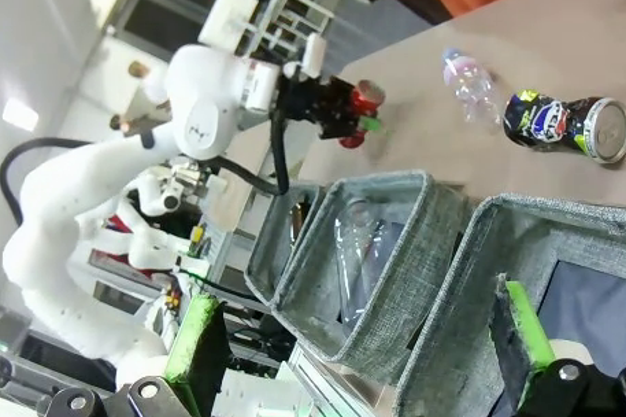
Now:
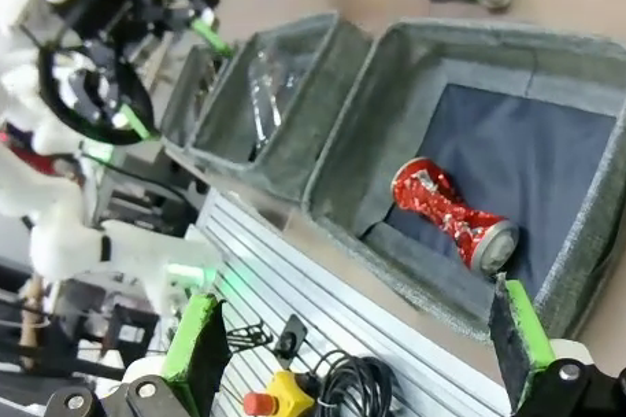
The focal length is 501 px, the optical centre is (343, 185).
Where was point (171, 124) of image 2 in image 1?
[260, 264]
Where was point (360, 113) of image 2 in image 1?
[457, 302]
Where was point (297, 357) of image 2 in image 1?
out of view
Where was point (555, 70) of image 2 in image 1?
out of view
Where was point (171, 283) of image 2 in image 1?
out of view
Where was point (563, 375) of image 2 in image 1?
on the gripper
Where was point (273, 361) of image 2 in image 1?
out of view
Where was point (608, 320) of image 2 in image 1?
out of view
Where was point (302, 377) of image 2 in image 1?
out of view
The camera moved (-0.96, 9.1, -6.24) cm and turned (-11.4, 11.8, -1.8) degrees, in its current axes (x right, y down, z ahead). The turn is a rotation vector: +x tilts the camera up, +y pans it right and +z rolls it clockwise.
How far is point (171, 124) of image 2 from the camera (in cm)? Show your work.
Match in image 1: (260, 264)
Lens distortion: too large to triangulate
Estimated depth: about 105.7 cm
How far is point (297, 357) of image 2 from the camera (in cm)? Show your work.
Match in image 1: out of view, so can't triangulate
Estimated depth: about 78.5 cm
